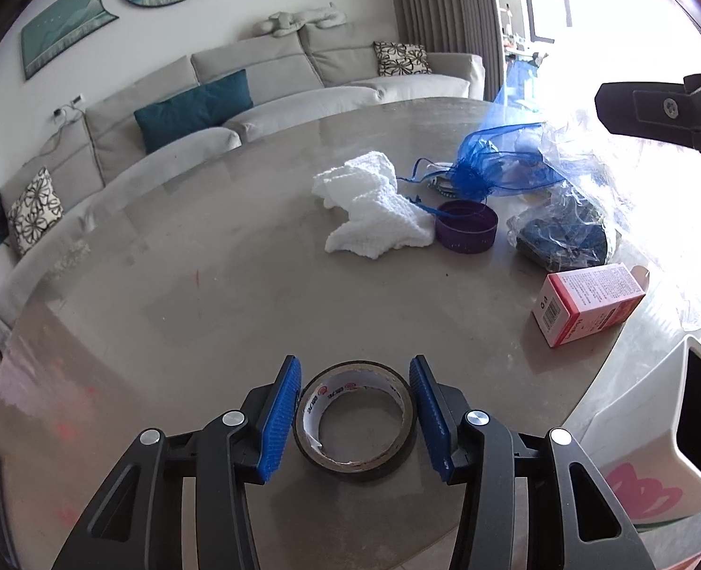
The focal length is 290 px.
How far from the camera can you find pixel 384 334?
15.2cm

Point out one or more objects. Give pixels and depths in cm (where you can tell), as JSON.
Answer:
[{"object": "white bin", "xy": [658, 427]}, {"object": "purple cup", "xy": [467, 227], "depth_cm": 19.1}, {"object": "pink box", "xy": [587, 305], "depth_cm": 10.5}, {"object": "tabletop", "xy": [186, 286], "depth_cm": 21.3}, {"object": "tape roll", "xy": [355, 425], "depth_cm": 11.7}, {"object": "white cloth", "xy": [375, 206], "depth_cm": 17.9}]

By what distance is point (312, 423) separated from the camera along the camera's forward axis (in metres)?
0.112

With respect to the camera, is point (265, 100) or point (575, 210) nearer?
point (575, 210)

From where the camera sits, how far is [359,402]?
0.125 metres

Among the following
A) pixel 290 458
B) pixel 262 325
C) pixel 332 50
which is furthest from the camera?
pixel 332 50

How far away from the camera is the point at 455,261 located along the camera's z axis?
18.4cm

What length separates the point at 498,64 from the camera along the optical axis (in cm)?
142.1

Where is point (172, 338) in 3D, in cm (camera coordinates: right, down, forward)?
(-12.5, 3.6, 17.3)

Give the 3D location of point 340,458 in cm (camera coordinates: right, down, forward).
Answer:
(-0.4, 7.3, 10.7)

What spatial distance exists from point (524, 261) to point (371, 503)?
173 mm

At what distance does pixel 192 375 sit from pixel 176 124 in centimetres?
155.7

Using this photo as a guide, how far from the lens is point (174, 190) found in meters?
0.431

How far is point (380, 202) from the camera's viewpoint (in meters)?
0.179

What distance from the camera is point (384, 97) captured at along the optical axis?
1259mm

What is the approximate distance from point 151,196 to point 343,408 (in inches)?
21.83

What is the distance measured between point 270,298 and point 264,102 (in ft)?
5.626

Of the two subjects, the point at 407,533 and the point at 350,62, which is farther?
the point at 350,62
